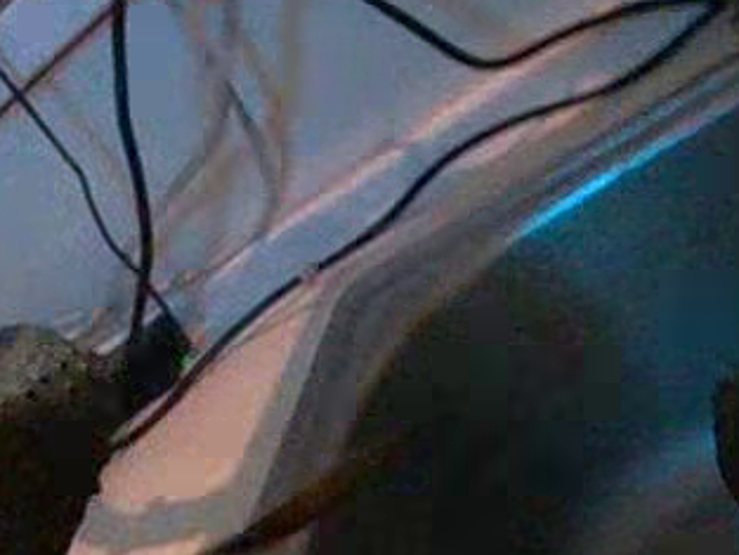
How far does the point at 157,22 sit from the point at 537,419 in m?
0.29

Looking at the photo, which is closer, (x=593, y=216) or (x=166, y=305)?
(x=593, y=216)

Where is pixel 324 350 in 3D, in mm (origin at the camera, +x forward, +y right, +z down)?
(490, -24, 37)

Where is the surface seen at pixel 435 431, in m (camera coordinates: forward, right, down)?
(0.442, 0.030, 0.071)

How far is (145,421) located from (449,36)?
291 mm

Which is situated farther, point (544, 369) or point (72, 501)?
point (544, 369)

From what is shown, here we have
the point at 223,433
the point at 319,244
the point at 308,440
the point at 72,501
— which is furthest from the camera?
the point at 319,244

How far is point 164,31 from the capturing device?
0.53 m

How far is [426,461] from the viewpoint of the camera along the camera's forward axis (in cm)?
43.2

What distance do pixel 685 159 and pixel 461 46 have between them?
142mm

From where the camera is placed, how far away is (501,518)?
0.45 metres

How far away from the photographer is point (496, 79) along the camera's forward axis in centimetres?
51.4

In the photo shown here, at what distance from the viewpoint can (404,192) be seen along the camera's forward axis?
55.7cm

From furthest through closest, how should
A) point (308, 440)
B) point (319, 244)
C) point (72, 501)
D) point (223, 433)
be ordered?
point (319, 244) > point (223, 433) > point (308, 440) > point (72, 501)

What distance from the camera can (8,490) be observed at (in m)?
0.08

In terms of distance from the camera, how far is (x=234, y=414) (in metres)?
0.51

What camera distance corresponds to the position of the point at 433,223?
0.52 m

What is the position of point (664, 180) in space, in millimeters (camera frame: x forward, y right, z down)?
(431, 131, -43)

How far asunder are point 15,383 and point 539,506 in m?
0.41

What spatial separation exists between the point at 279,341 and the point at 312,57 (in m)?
0.16

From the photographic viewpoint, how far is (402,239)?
1.742 feet

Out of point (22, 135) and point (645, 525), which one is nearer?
point (645, 525)

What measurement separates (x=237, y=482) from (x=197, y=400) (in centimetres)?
13.2
